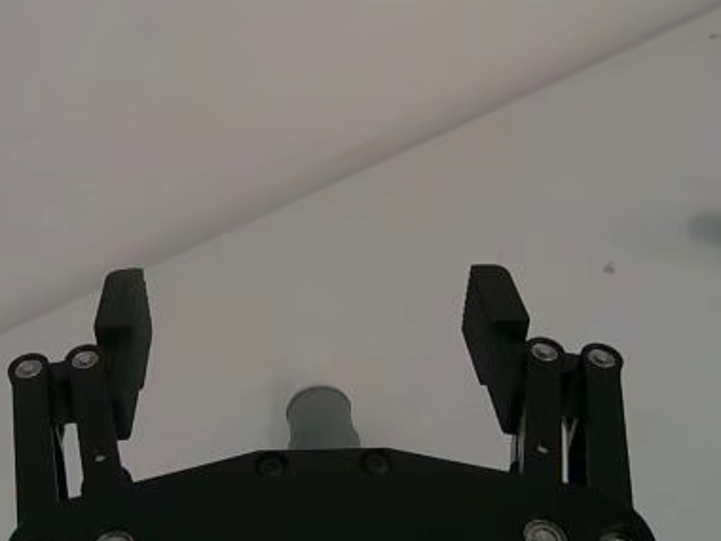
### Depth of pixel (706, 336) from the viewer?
32.6 cm.

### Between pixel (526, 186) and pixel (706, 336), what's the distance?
13.9 cm.

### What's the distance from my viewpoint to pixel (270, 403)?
32.8 cm.

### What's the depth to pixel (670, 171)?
43.3 cm.

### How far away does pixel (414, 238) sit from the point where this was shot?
40.9 cm.

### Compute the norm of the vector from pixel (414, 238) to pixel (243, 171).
12.8 cm.

